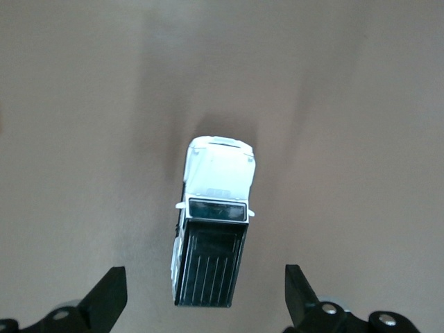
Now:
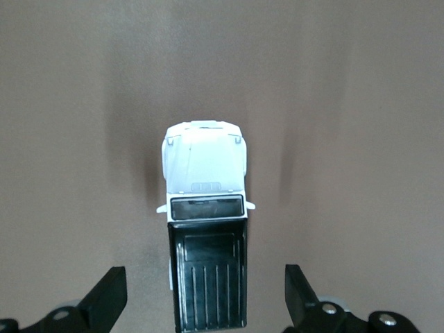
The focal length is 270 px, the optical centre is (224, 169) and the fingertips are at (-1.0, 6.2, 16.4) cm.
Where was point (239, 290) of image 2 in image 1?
[231, 278]
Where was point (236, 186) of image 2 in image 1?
[242, 196]
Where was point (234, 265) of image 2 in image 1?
[231, 258]
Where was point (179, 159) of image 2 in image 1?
[201, 167]
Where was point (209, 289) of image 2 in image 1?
[208, 274]
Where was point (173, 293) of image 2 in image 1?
[179, 273]
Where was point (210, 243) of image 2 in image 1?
[216, 238]
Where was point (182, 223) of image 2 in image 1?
[198, 220]
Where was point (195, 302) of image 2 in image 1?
[195, 283]
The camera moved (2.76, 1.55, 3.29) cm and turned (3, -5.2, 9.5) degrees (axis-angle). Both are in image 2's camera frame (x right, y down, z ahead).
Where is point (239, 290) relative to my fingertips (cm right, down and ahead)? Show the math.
In image 1: (231, 278)
Lens distortion: small
Without the rotation = (231, 278) rotated by (-3, 5.2, -9.5) degrees = (276, 291)
Parallax in x = 276 - 239 = 37 px
Pixels from centre = 276 - 224 = 52 px
Depth = (focal length * move right - pixels from centre * move ahead) / parallax = (270 * 2.76 - 52 * 3.29) / 37 = (745.2 - 171.08) / 37 = 574.12 / 37 = 15.5 cm
Right of the camera = (x - centre x) * depth / focal length = (239 - 224) * 15.5 / 270 = 0.9 cm
Down from the camera = (y - centre y) * depth / focal length = (290 - 169) * 15.5 / 270 = 6.9 cm
From the fingertips = (right, down, depth) - fingertips = (0.9, 6.9, 15.5) - (-1.0, 6.2, 16.4) = (1.9, 0.7, -0.9) cm
Between the fingers? yes
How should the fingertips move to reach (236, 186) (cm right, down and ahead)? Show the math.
In image 1: (242, 196)
Lens distortion: small
Without the rotation = (242, 196) rotated by (-3, 5.2, -9.5) degrees = (272, 205)
Parallax in x = 272 - 236 = 36 px
Pixels from centre = 272 - 224 = 48 px
Depth = (focal length * move right - pixels from centre * move ahead) / parallax = (270 * 2.76 - 48 * 3.29) / 36 = (745.2 - 157.92) / 36 = 587.28 / 36 = 16.3 cm
Right of the camera = (x - centre x) * depth / focal length = (236 - 224) * 16.3 / 270 = 0.7 cm
Down from the camera = (y - centre y) * depth / focal length = (186 - 169) * 16.3 / 270 = 1.0 cm
From the fingertips = (right, down, depth) - fingertips = (0.7, 1.0, 16.3) - (-1.0, 6.2, 16.4) = (1.7, -5.2, -0.1) cm
Between the fingers? no
